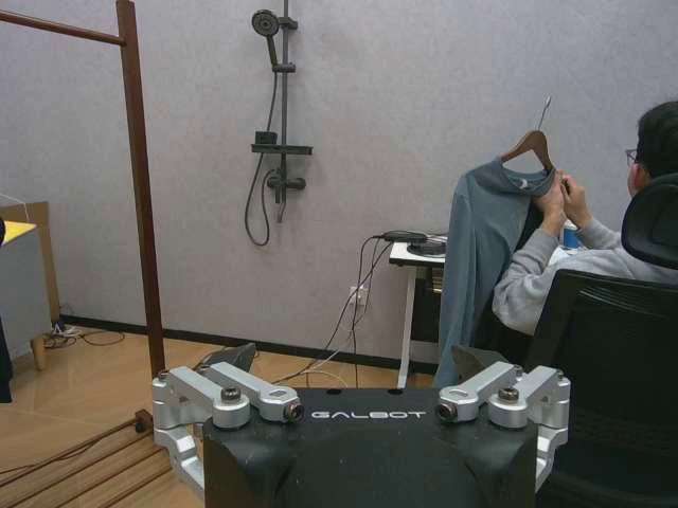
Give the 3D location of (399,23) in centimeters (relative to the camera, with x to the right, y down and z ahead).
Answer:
(29.0, -103.2, 182.1)

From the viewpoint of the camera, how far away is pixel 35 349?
6.680ft

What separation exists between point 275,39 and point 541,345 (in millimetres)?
1757

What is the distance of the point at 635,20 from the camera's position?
5.406 ft

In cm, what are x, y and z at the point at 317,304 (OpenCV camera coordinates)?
(-9.1, 25.4, 222.7)

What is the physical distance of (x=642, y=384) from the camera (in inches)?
32.98

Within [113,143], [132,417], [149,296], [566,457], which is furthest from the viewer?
[113,143]

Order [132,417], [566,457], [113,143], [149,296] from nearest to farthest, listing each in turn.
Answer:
[566,457]
[149,296]
[132,417]
[113,143]

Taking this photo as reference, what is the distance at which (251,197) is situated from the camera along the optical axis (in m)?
2.15

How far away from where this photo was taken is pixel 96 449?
5.017 ft

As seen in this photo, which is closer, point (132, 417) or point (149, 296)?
point (149, 296)

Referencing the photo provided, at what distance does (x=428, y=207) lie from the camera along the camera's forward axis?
6.531ft

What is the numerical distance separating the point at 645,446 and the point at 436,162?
1.35 m

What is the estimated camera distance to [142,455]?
152.0cm

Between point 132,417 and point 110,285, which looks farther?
point 110,285

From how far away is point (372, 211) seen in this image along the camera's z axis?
2048 millimetres

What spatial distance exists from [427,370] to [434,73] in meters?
1.47

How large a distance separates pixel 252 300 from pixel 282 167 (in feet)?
2.48

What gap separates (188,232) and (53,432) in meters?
1.10

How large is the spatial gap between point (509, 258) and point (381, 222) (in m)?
1.02

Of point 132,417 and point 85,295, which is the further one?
point 85,295

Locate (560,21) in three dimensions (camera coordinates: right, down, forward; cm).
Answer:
(93.6, -97.4, 169.8)

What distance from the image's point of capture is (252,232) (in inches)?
86.58
